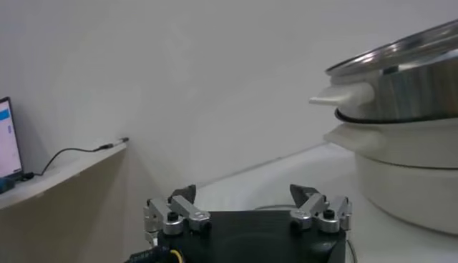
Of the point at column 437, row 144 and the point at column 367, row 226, the point at column 437, row 144 is higher.
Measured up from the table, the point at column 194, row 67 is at 0.33 m.
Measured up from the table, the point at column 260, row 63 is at 0.28 m.
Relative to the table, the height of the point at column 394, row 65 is 0.21 m.
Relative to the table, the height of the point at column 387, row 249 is 0.00 m.
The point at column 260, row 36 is 0.35 m above the table.
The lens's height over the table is 0.24 m.
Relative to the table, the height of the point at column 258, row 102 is 0.18 m.
